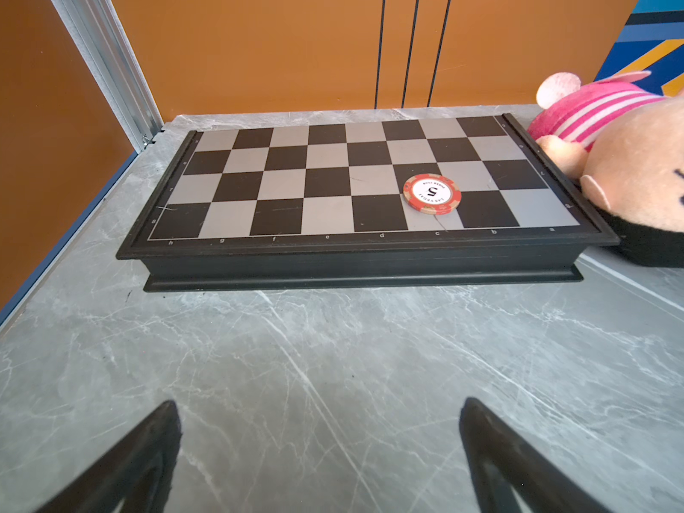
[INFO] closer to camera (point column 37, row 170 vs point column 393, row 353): point column 393, row 353
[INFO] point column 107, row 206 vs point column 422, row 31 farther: point column 422, row 31
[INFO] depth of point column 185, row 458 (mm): 144
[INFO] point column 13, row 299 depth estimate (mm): 230
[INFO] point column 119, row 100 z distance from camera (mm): 358
